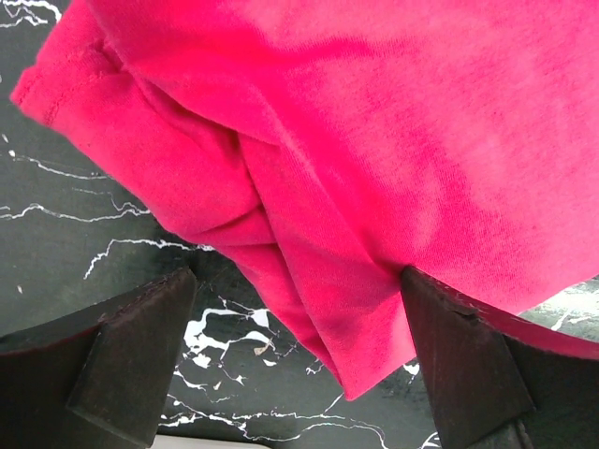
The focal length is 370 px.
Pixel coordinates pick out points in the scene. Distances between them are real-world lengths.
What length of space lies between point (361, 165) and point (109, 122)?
0.078 meters

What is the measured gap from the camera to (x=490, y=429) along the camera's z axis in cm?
8.1

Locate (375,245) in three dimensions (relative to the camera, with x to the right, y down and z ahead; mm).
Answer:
(28, 6, 134)

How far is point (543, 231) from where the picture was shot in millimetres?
142

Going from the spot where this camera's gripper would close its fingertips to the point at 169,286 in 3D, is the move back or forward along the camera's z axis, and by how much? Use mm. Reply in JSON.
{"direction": "back", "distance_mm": 25}

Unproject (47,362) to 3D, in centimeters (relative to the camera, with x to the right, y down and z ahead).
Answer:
(-4.5, 2.4, 6.4)

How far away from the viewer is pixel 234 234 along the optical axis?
0.389 feet

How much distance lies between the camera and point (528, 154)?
0.136 m

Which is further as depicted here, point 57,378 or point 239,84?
point 239,84

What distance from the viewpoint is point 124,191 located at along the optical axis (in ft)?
0.459

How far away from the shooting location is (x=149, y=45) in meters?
0.096

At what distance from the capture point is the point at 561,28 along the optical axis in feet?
0.404

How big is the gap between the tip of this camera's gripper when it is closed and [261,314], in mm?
28

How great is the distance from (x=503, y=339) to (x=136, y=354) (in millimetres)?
92

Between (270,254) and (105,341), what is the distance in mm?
59

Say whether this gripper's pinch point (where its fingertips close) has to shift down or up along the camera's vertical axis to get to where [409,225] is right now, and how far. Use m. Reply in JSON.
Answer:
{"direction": "up", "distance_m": 0.020}

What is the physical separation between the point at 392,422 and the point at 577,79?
174 mm

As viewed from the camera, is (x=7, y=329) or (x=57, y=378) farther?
(x=7, y=329)

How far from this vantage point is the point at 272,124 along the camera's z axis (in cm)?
10.7

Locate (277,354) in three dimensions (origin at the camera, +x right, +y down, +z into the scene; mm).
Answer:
(-11, 58, 169)

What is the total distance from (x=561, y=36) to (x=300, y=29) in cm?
9.2

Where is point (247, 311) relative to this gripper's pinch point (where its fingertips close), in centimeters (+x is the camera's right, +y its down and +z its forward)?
(-2.2, 1.7, 1.1)

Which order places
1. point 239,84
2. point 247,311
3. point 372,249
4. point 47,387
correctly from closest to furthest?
1. point 47,387
2. point 239,84
3. point 372,249
4. point 247,311

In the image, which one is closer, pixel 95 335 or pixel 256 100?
pixel 95 335

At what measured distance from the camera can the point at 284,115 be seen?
4.40 inches

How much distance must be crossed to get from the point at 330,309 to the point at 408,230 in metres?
0.041

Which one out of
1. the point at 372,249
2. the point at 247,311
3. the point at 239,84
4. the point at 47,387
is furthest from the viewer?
the point at 247,311
